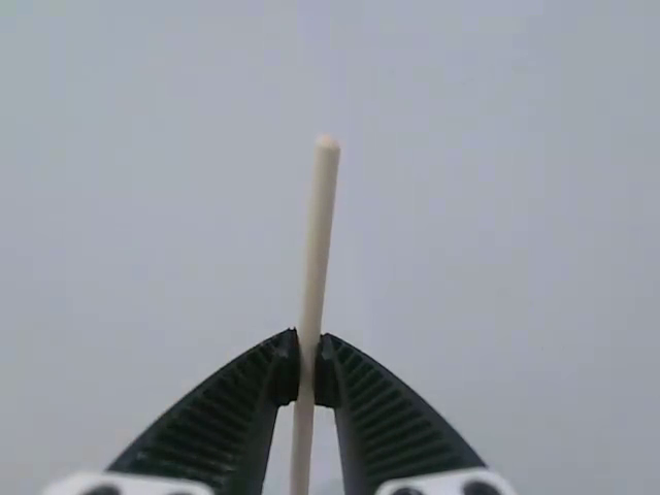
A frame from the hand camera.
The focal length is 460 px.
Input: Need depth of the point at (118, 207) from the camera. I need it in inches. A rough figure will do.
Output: 17
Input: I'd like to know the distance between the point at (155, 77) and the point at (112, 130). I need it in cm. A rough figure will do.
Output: 6
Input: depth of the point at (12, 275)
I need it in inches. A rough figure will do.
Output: 17
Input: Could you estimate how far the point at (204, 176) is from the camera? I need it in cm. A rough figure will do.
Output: 42
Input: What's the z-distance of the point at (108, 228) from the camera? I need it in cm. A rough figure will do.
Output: 42
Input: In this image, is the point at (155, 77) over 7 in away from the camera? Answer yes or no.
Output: Yes
